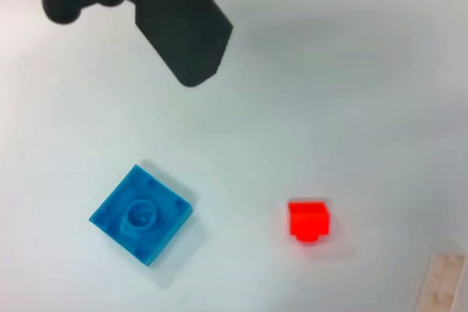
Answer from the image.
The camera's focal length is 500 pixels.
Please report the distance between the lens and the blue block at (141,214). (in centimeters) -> 21.0 cm
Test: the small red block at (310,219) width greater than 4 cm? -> no
